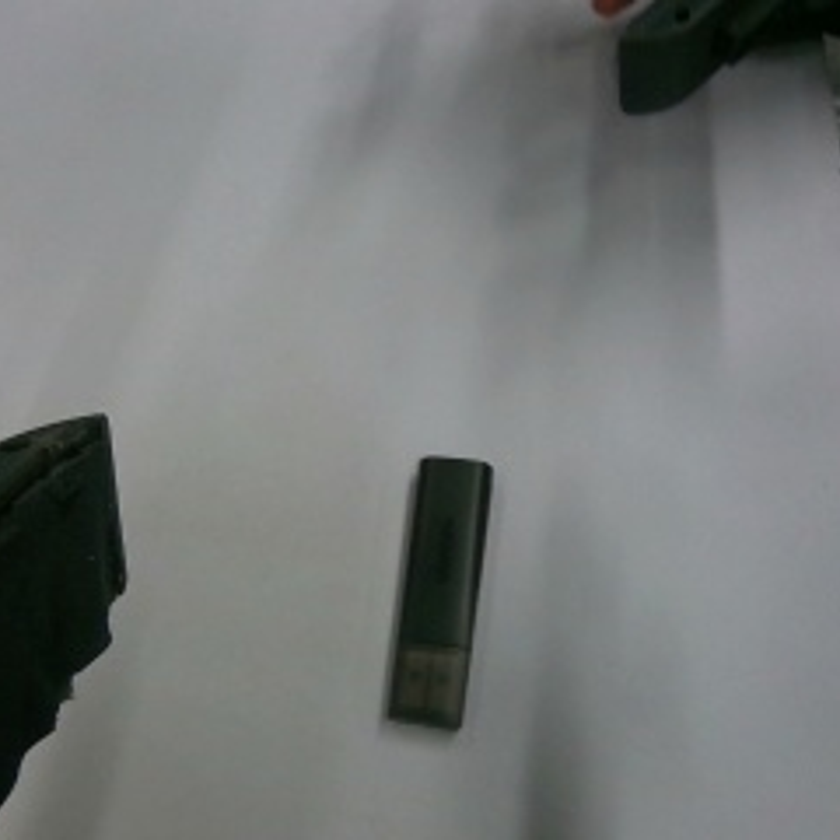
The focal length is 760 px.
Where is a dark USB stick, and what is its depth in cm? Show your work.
Location: (449, 519)
Edge pixels: (424, 722), (457, 458)
Size in the image = sqrt((457 - 424)^2 + (722 - 458)^2) = 266 px
Physical size ≈ 6.1 cm
Depth = focal length * physical size / size in the image = 760 * 6.1 / 266 = 17.4 cm
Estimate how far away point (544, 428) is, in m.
0.20
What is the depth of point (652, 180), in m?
0.24
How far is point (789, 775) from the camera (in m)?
0.16
